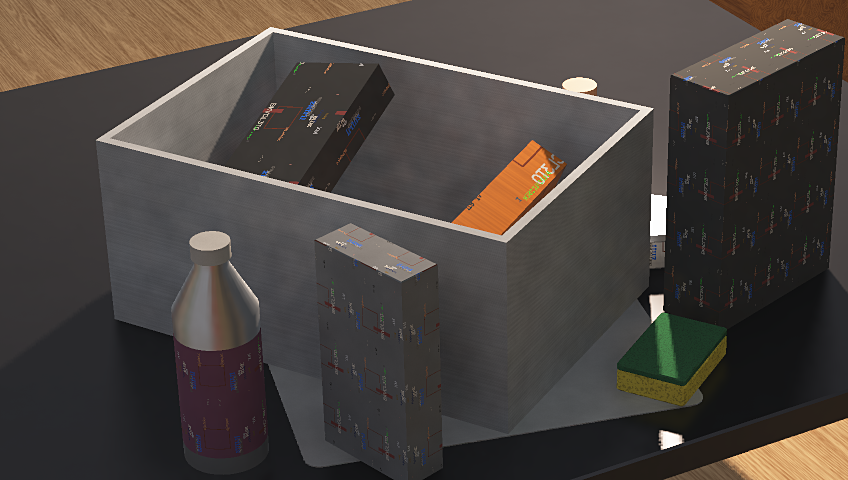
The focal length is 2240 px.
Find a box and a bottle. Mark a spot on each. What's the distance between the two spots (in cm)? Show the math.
Box: pixel (380, 352), depth: about 164.3 cm
Bottle: pixel (219, 363), depth: about 165.6 cm
Gap across the image: about 12.0 cm
Depth gap = 165.6 - 164.3 = 1.3 cm
Total distance = sqrt(gap across the image^2 + depth gap^2) = sqrt(12.0^2 + 1.3^2) = 12.1 cm
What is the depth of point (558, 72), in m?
2.334
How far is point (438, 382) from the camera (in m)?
1.662
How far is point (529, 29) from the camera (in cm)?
243.4
